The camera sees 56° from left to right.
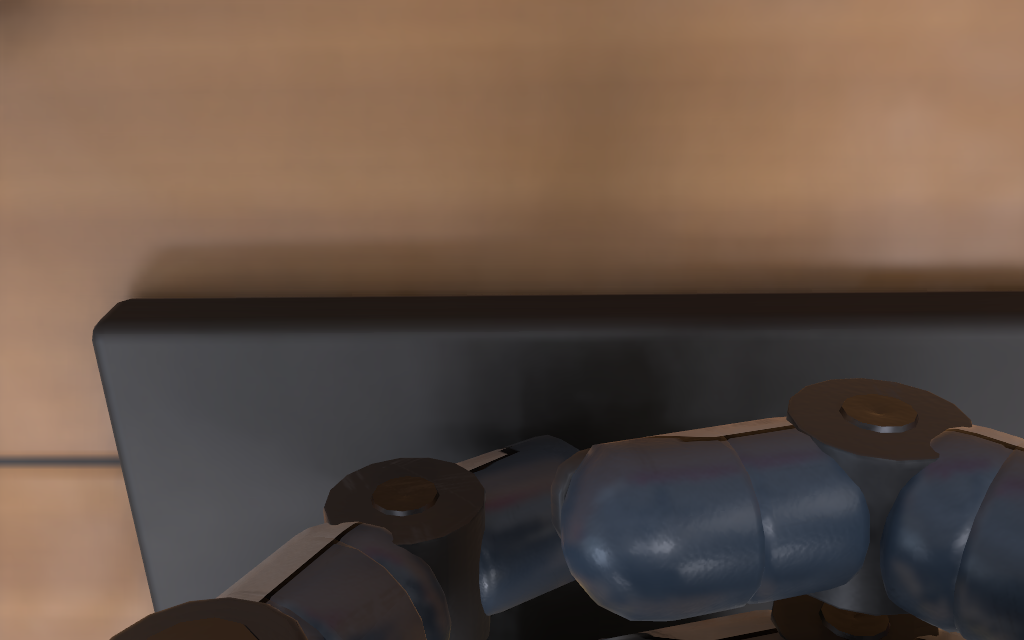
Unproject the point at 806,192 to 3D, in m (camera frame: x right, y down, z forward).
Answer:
(0.041, -0.018, 0.134)

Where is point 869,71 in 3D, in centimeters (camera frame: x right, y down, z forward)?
(4.7, -3.3, 12.7)

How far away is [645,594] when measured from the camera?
79 millimetres

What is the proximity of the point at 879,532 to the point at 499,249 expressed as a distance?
2.81 inches

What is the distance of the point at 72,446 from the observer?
0.157 meters

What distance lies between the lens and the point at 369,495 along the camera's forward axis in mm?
116

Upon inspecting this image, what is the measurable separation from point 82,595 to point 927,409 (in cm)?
14.5

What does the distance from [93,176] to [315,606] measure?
0.246 feet

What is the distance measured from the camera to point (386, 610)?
10.1 centimetres

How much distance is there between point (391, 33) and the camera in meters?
0.127

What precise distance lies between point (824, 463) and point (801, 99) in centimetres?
6.3

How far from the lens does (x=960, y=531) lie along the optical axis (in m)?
0.077

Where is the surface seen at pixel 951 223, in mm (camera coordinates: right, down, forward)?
(62, -14, 135)

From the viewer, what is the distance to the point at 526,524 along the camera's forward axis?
0.117 metres

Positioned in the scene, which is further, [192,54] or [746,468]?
[192,54]

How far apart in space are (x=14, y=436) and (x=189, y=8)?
7.7 centimetres

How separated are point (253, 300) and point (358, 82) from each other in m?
0.035

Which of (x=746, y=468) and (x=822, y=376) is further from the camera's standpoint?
(x=822, y=376)

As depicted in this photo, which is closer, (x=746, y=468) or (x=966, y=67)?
(x=746, y=468)

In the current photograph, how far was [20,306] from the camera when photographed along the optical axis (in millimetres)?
146

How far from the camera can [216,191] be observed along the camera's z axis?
0.138 metres
